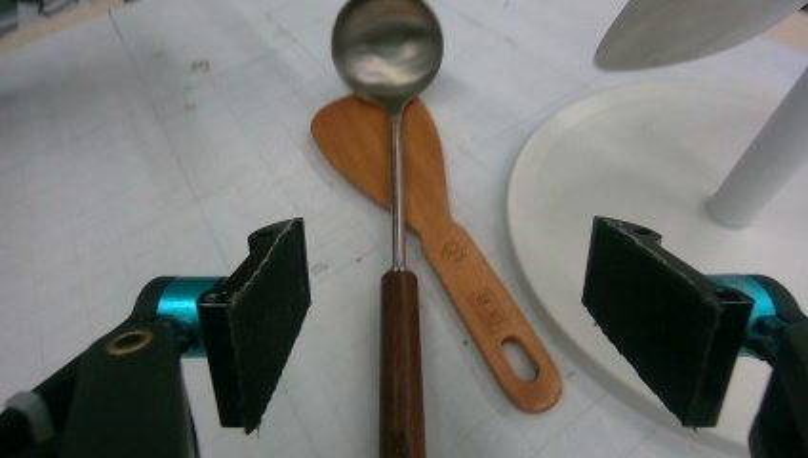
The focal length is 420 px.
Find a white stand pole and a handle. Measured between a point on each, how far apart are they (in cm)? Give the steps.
White stand pole: at (776, 155), depth ≈ 15.9 cm
Handle: at (403, 390), depth ≈ 15.8 cm
Gap in the image plane ≈ 17.1 cm
Depth gap = 15.9 - 15.8 = 0.1 cm
Distance = sqrt(gap in the image plane^2 + depth gap^2) = sqrt(17.1^2 + 0.1^2) = 17.1 cm
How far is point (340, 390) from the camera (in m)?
0.178
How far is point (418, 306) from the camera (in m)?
0.183
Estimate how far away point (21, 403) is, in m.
0.058
